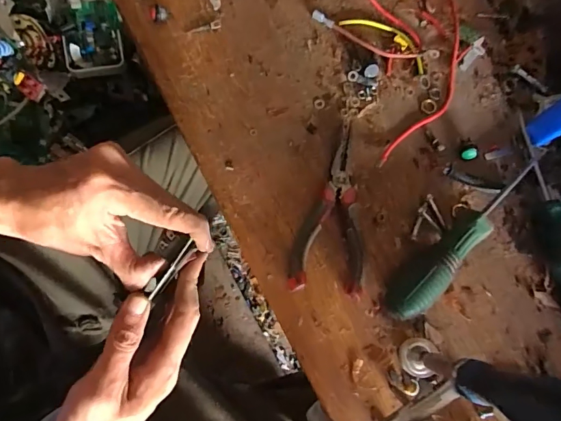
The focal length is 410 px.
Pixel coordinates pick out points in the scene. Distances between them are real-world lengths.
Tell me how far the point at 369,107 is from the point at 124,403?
0.316 metres

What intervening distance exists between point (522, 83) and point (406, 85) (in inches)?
4.40

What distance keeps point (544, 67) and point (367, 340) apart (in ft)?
1.061

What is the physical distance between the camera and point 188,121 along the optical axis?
374mm

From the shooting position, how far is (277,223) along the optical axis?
13.89 inches

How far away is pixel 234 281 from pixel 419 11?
2.544 feet

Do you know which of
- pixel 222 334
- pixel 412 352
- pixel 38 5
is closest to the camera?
pixel 412 352

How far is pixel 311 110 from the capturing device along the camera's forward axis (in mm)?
385

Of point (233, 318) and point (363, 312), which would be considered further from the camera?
point (233, 318)

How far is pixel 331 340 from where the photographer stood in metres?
0.334

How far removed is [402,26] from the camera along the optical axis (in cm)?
41.5

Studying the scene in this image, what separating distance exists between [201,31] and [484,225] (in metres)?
0.310

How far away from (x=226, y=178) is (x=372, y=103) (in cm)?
15.5

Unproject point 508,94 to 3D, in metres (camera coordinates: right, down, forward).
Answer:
(0.217, -0.111, 0.405)

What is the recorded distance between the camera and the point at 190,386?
0.467 metres

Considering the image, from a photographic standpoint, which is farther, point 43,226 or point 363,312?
point 363,312

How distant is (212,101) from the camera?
14.87 inches

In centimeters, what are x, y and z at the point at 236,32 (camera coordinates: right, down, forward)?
(-4.4, -17.6, 40.0)

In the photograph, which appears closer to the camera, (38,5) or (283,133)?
(283,133)

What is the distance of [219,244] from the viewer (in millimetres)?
1078

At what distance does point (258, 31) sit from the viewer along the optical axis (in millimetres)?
402

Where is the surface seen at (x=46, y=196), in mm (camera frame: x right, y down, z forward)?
(-156, -9, 260)

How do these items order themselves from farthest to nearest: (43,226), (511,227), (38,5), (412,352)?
1. (38,5)
2. (511,227)
3. (412,352)
4. (43,226)
